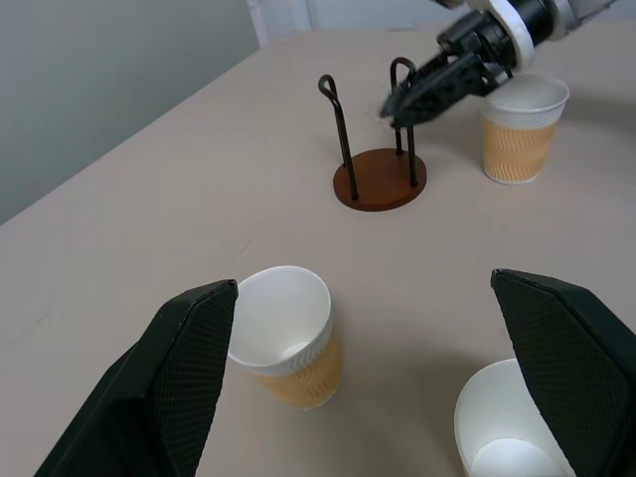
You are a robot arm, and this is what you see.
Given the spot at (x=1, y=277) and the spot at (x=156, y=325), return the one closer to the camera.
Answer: The spot at (x=156, y=325).
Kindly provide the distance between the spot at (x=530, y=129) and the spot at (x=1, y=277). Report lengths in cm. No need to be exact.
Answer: 57 cm.
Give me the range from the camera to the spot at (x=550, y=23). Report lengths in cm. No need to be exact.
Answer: 28 cm.
